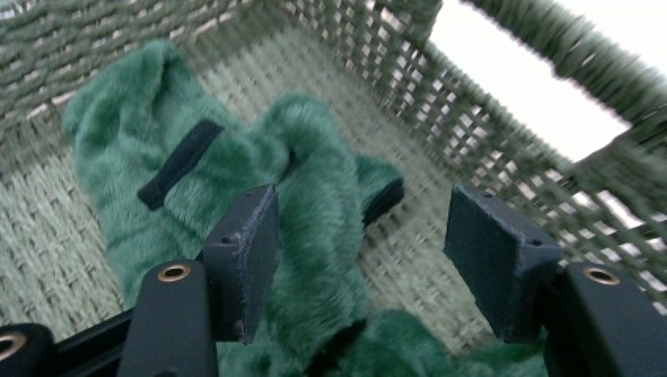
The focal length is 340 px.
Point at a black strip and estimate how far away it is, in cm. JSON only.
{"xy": [186, 154], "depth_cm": 16.7}
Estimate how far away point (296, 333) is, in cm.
13.3
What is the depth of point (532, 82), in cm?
23.7
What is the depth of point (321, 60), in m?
0.237
